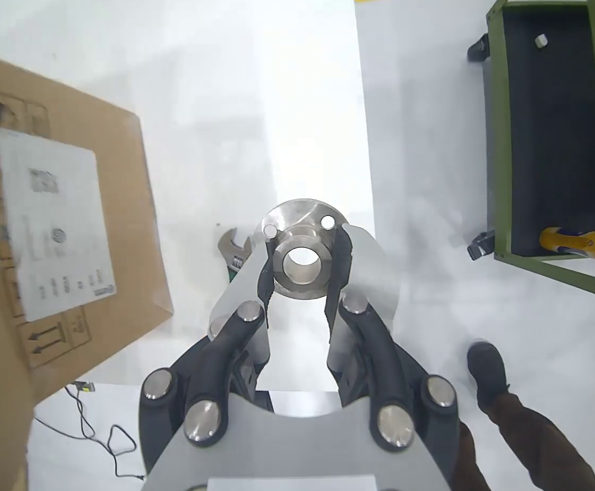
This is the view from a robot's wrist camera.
Input: Guess how far the spot at 146,309 is from the lens. Round it. Write numbers in words.
Output: twenty-seven centimetres
Input: Which is closer to where the photo was taken from, the spot at 191,361 or the spot at 347,270?
Output: the spot at 191,361
Input: Range to the metal flange at 292,212? Round it. Write numbers in words.
Output: thirteen centimetres
Input: What's the front-to-back distance from the spot at 289,5 to the spot at 477,224, relative to the camera? Round it. Write numbers in words.
Output: fifty-six centimetres
Input: Checking: how far is the tabletop at 272,109 from my camera right now? Round it. Write numbers in words.
Output: twenty-six centimetres
